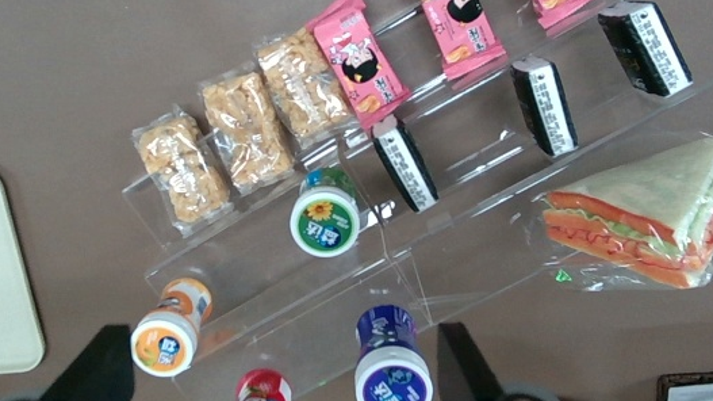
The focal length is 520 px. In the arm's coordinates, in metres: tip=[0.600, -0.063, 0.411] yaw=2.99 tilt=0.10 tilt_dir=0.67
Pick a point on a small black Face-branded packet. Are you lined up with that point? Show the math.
Small black Face-branded packet: at (636, 30)
Where the gripper would land: (340, 127)
Gap right in the picture ≈ 0.234 m
Gap up in the picture ≈ 0.086 m
Picture right, in the arm's axes = (cos(yaw), sin(yaw)) = (cos(2.99), sin(2.99)) = (-0.989, 0.151)
Picture up, in the arm's axes = (-sin(yaw), cos(yaw)) = (-0.151, -0.989)
Move = gap right × picture right + gap up × picture up = 0.234 × (-0.989, 0.151) + 0.086 × (-0.151, -0.989) = (-0.244, -0.050) m
Goal = tip + move = (0.600, -0.063) + (-0.244, -0.050) = (0.356, -0.113) m
Length of the move = √((-0.244)² + (-0.050)²) = 0.249 m
Lined up (within 0.02 m)? 0.249 ≥ 0.02, so no
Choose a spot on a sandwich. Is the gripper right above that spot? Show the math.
Sandwich: at (658, 216)
Where the gripper would land: (340, 127)
Gap right in the picture ≈ 0.209 m
Gap up in the picture ≈ -0.030 m
Picture right, in the arm's axes = (cos(yaw), sin(yaw)) = (cos(2.99), sin(2.99)) = (-0.989, 0.151)
Picture up, in the arm's axes = (-sin(yaw), cos(yaw)) = (-0.151, -0.989)
Move = gap right × picture right + gap up × picture up = 0.209 × (-0.989, 0.151) + (-0.030) × (-0.151, -0.989) = (-0.202, 0.061) m
Goal = tip + move = (0.600, -0.063) + (-0.202, 0.061) = (0.398, -0.002) m
Length of the move = √((-0.202)² + 0.061²) = 0.211 m
Lined up (within 0.02 m)? 0.211 ≥ 0.02, so no
